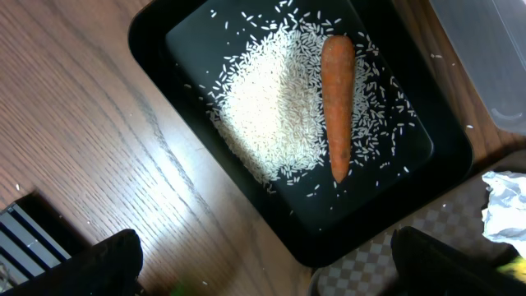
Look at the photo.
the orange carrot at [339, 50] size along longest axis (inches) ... 5.4
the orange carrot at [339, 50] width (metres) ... 0.024
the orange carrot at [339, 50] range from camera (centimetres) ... 21.6
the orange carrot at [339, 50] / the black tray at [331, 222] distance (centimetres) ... 17.2
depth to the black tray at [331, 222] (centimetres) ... 28.4
